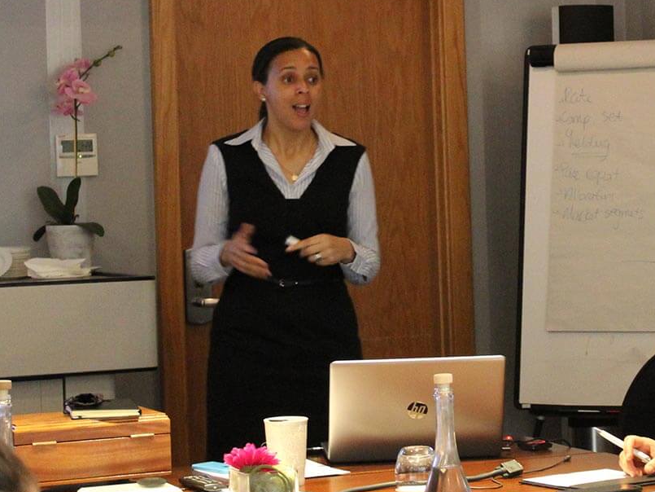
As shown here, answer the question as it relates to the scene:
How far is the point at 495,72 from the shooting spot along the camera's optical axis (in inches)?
222

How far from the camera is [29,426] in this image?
10.7 ft

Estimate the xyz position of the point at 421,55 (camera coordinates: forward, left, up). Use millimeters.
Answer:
(5676, -330, 674)

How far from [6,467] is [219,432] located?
123 inches

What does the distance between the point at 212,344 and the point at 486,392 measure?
5.09ft

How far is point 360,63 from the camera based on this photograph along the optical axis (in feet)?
18.4

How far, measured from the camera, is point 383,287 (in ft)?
18.6

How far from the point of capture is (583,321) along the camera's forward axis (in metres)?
5.25

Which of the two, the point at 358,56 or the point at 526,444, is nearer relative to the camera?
the point at 526,444

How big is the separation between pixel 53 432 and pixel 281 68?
162 cm

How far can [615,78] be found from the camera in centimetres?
522

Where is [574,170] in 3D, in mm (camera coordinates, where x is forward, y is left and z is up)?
(5260, -816, 248)

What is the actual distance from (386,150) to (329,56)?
387mm

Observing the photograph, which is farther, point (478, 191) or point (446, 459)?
point (478, 191)

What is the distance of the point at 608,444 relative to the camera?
3.81m

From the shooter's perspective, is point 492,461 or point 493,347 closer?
point 492,461

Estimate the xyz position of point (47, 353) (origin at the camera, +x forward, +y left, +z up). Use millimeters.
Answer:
(4811, 808, -311)

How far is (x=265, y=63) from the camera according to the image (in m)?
4.57

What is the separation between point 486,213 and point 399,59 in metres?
0.62

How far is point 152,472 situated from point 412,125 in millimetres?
2611

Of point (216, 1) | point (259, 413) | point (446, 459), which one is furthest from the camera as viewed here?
point (216, 1)

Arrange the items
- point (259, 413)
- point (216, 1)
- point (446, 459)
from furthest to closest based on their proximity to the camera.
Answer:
point (216, 1)
point (259, 413)
point (446, 459)

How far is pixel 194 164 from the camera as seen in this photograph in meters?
5.47
